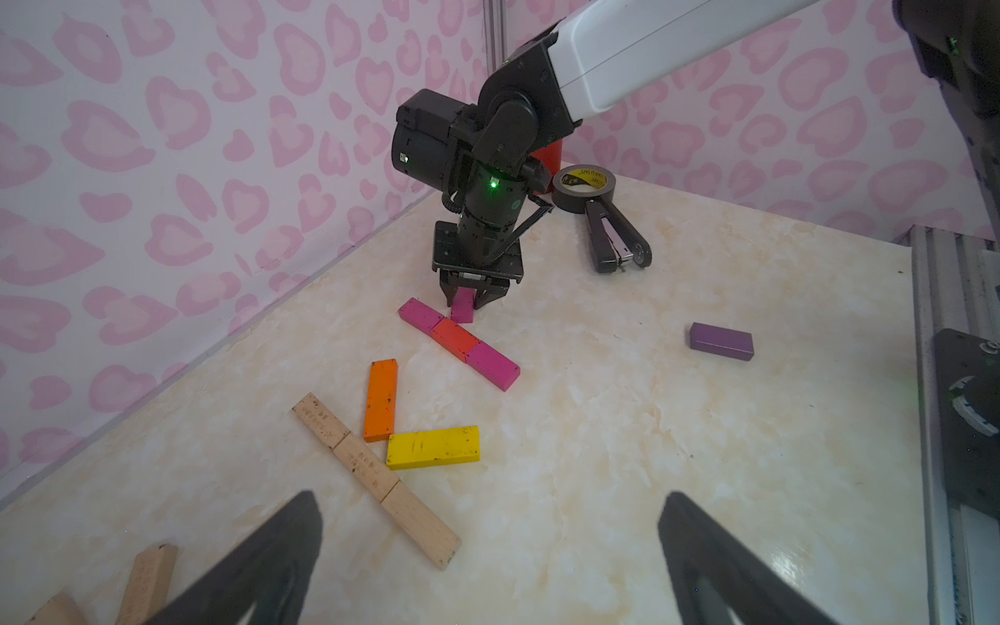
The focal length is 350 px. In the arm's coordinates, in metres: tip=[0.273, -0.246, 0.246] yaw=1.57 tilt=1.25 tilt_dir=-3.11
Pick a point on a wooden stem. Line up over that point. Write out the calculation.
Wooden stem: pixel (373, 477)
Where the gripper would land: (518, 616)
Gap right in the image ≈ -0.130 m
Gap up in the image ≈ 0.096 m
Image right, in the arm's axes = (cos(yaw), sin(yaw)) = (cos(1.57), sin(1.57)) = (0.001, 1.000)
Image up, in the arm's axes = (-sin(yaw), cos(yaw)) = (-1.000, 0.001)
Move = gap right × image right + gap up × image up = -0.130 × (0.001, 1.000) + 0.096 × (-1.000, 0.001) = (-0.096, -0.130) m
Target = tip + move = (0.273, -0.246) + (-0.096, -0.130) = (0.177, -0.376) m
Distance to move = √((-0.096)² + (-0.130)²) = 0.162 m
Already lined up (within 0.02 m)? 0.162 ≥ 0.02, so no
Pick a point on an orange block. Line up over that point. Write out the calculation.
Orange block: pixel (380, 400)
Where the gripper would land: (518, 616)
Gap right in the image ≈ -0.139 m
Gap up in the image ≈ 0.172 m
Image right, in the arm's axes = (cos(yaw), sin(yaw)) = (cos(1.57), sin(1.57)) = (0.001, 1.000)
Image up, in the arm's axes = (-sin(yaw), cos(yaw)) = (-1.000, 0.001)
Move = gap right × image right + gap up × image up = -0.139 × (0.001, 1.000) + 0.172 × (-1.000, 0.001) = (-0.172, -0.139) m
Target = tip + move = (0.273, -0.246) + (-0.172, -0.139) = (0.101, -0.385) m
Distance to move = √((-0.172)² + (-0.139)²) = 0.221 m
Already lined up (within 0.02 m)? 0.221 ≥ 0.02, so no
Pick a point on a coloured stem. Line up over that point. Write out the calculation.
Coloured stem: pixel (454, 339)
Where the gripper would land: (518, 616)
Gap right in the image ≈ -0.061 m
Gap up in the image ≈ 0.246 m
Image right, in the arm's axes = (cos(yaw), sin(yaw)) = (cos(1.57), sin(1.57)) = (0.001, 1.000)
Image up, in the arm's axes = (-sin(yaw), cos(yaw)) = (-1.000, 0.001)
Move = gap right × image right + gap up × image up = -0.061 × (0.001, 1.000) + 0.246 × (-1.000, 0.001) = (-0.246, -0.061) m
Target = tip + move = (0.273, -0.246) + (-0.246, -0.061) = (0.027, -0.307) m
Distance to move = √((-0.246)² + (-0.061)²) = 0.253 m
Already lined up (within 0.02 m)? 0.253 ≥ 0.02, so no
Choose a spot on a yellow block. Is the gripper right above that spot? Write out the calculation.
Yellow block: pixel (432, 447)
Where the gripper would land: (518, 616)
Gap right in the image ≈ -0.076 m
Gap up in the image ≈ 0.121 m
Image right, in the arm's axes = (cos(yaw), sin(yaw)) = (cos(1.57), sin(1.57)) = (0.001, 1.000)
Image up, in the arm's axes = (-sin(yaw), cos(yaw)) = (-1.000, 0.001)
Move = gap right × image right + gap up × image up = -0.076 × (0.001, 1.000) + 0.121 × (-1.000, 0.001) = (-0.121, -0.076) m
Target = tip + move = (0.273, -0.246) + (-0.121, -0.076) = (0.152, -0.322) m
Distance to move = √((-0.121)² + (-0.076)²) = 0.143 m
Lined up (within 0.02 m)? 0.143 ≥ 0.02, so no
